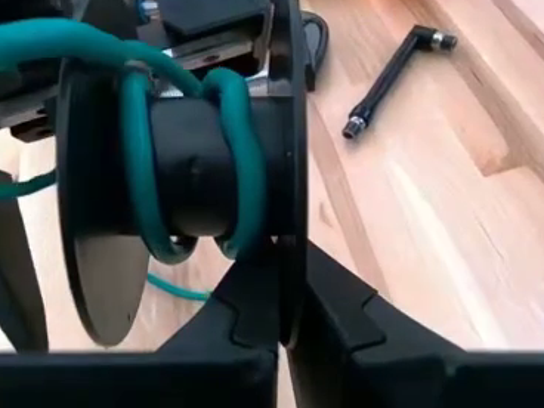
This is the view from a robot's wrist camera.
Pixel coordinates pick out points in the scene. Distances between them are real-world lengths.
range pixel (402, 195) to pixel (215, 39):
7.2 inches
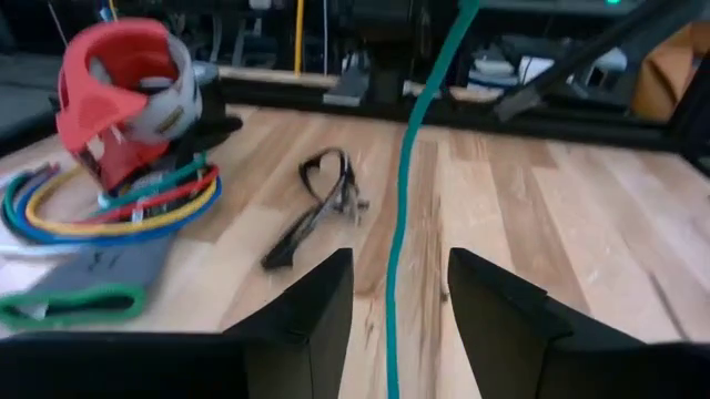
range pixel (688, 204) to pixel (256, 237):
15.9 inches
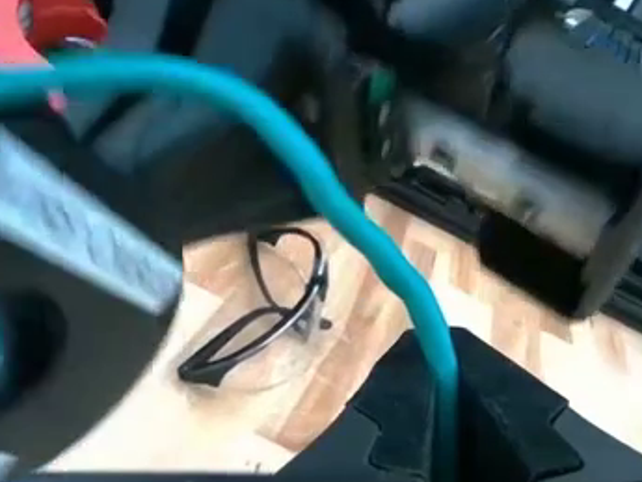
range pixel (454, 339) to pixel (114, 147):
3.0 inches
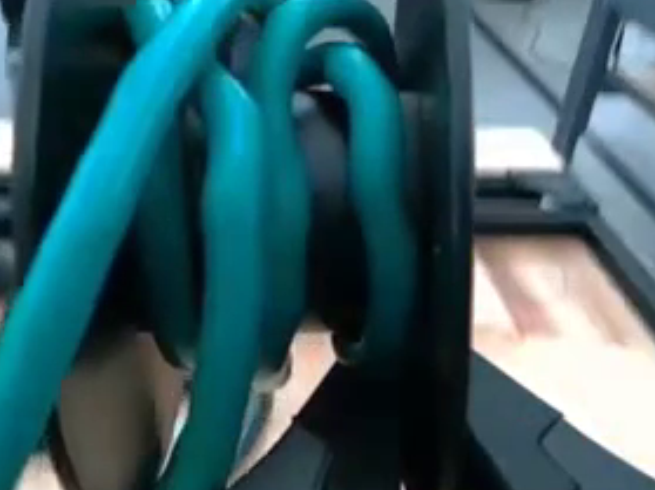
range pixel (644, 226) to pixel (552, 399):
74.4 inches
